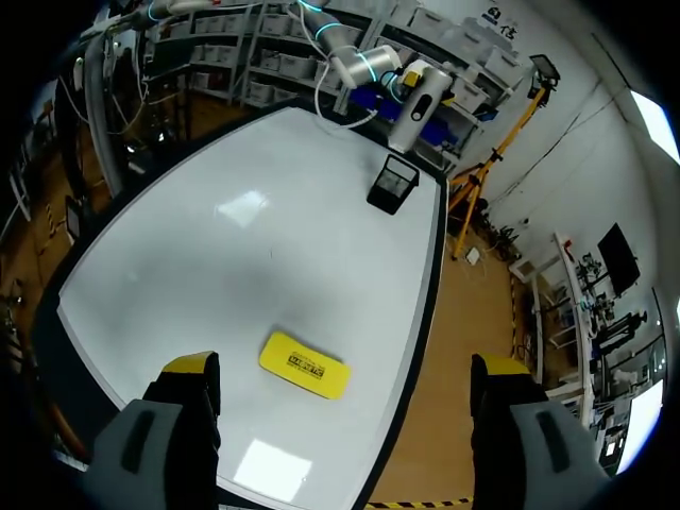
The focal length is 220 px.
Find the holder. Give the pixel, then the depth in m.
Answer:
[390,186], 0.437 m

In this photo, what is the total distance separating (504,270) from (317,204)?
241.7cm

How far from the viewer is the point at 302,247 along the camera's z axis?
36.3cm

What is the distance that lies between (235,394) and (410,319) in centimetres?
29.4

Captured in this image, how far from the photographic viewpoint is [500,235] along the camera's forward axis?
2.317 meters

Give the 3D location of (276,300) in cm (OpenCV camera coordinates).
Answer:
(-9.7, 5.7, 30.3)

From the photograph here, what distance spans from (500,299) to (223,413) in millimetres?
2265

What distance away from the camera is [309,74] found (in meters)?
1.588

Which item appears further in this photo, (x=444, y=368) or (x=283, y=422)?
(x=444, y=368)

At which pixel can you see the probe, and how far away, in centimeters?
[413,106], 30.7 centimeters

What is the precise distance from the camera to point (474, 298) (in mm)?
1619

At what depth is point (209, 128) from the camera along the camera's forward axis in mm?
1595

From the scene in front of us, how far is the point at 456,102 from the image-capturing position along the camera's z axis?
4.025 ft

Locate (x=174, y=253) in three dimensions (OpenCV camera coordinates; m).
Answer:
(-0.265, -0.010, 0.274)

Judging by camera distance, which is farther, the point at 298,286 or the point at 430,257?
the point at 430,257

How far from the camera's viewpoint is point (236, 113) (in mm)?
1853

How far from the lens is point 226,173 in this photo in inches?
15.33

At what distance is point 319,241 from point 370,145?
44.6 cm

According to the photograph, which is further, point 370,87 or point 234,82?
point 234,82
